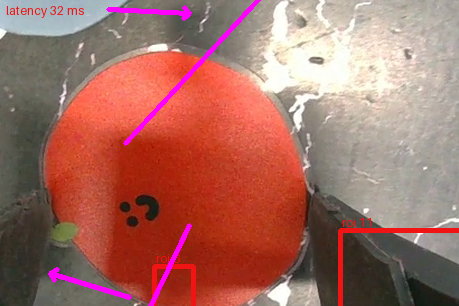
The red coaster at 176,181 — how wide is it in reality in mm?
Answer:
Maybe 77 mm.
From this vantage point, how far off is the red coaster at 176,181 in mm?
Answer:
145 mm from the camera.
